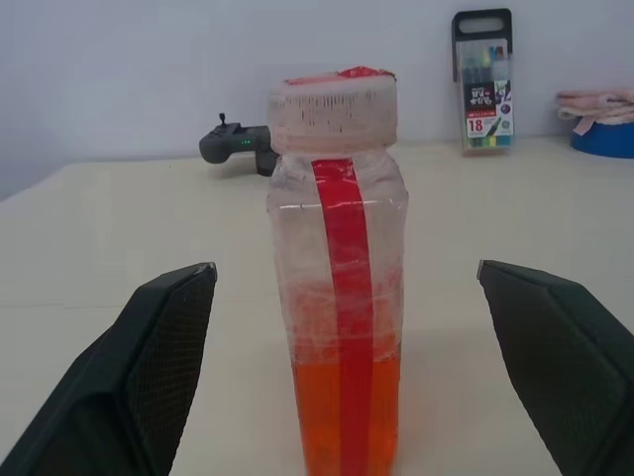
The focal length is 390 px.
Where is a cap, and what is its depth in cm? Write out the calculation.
Pixel: (331, 113)
Edge pixels: (269, 113), (397, 107)
Apparent size = √((397 − 269)² + (113 − 107)²) = 128 px
Actual size ≈ 3.6 cm
Distance = focal length × actual size / apparent size = 390 × 3.6 / 128 = 11.0 cm
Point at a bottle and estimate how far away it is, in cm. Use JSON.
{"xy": [338, 193], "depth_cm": 10.6}
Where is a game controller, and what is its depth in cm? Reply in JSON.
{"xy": [228, 139], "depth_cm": 49.4}
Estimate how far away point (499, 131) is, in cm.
52.4
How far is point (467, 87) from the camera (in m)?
0.524
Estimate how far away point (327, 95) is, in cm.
10.0
